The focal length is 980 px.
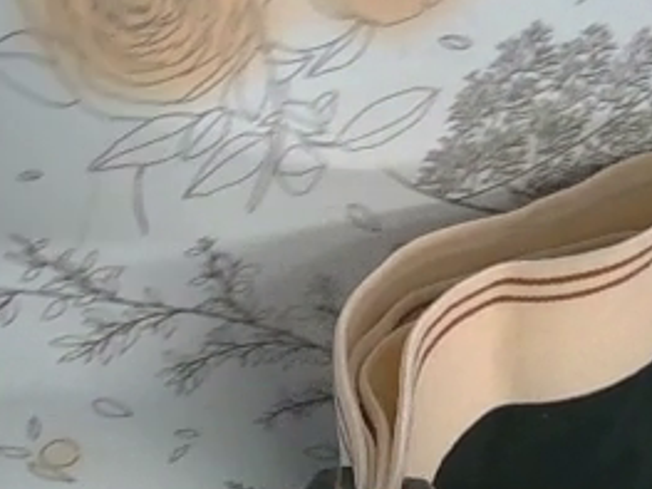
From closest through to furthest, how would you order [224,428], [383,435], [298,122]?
[383,435] → [298,122] → [224,428]

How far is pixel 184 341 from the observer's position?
0.632ft

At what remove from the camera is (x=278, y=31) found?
170 millimetres

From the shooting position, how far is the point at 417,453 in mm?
167

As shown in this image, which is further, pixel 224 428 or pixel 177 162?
pixel 224 428

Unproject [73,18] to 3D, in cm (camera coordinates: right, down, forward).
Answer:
(-3.9, -3.4, 15.7)

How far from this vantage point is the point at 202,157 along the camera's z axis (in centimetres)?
17.6

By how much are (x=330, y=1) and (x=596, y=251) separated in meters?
0.069

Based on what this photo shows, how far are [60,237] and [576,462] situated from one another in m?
0.140

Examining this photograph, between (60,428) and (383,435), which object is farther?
(60,428)

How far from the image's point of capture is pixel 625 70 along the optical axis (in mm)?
199

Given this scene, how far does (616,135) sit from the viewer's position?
206 millimetres

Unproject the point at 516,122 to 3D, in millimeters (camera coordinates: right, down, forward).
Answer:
(38, -24, 196)

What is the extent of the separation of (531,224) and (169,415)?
0.083 m

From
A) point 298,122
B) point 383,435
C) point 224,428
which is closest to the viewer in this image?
point 383,435

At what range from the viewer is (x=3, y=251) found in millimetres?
171

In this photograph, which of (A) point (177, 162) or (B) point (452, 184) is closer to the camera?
(A) point (177, 162)

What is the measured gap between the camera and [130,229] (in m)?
0.177

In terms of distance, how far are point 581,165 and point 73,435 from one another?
0.389ft

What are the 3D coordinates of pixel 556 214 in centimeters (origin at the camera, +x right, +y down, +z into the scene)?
(4.7, -0.6, 19.6)

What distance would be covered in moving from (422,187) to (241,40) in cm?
4.8

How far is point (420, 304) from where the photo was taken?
0.582 feet

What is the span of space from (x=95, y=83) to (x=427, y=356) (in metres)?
0.070
